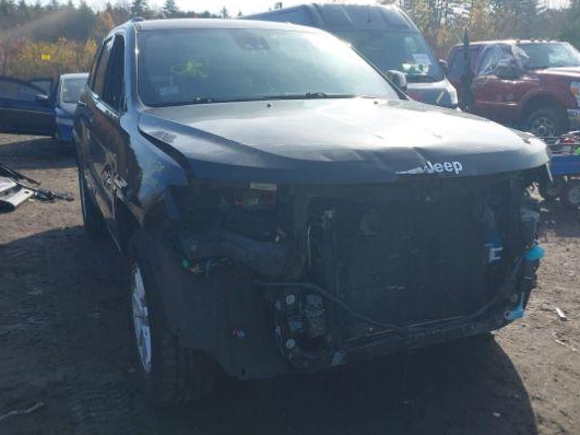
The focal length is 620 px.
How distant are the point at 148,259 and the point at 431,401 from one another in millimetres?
1669

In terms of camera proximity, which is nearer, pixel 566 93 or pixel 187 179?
pixel 187 179

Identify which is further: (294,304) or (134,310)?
(134,310)

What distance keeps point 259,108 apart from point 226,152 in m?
1.00

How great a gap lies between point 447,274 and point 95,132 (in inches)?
116

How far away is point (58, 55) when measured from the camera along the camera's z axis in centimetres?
2658

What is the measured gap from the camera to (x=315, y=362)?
8.87 feet

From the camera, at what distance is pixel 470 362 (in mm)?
3770

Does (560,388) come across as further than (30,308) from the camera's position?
No

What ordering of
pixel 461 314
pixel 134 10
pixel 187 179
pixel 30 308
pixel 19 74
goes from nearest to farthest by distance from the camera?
pixel 187 179
pixel 461 314
pixel 30 308
pixel 19 74
pixel 134 10

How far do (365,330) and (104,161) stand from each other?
2.36 meters

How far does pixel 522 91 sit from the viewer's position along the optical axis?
37.5 ft

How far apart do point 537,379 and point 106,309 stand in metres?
2.96

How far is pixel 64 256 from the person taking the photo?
591 cm

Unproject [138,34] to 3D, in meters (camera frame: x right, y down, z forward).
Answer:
(-1.07, -1.29, 4.37)

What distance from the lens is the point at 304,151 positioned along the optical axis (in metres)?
2.69

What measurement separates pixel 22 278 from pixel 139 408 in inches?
101

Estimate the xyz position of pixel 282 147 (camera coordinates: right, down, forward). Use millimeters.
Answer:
(-34, -309, 2736)

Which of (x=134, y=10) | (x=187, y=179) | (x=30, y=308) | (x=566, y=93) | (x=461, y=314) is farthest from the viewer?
(x=134, y=10)

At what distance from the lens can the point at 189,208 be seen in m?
2.75

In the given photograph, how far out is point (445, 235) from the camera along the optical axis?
10.1 feet

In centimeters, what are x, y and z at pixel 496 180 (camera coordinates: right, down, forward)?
(100, -18, 308)

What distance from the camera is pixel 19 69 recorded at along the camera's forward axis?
24107 mm
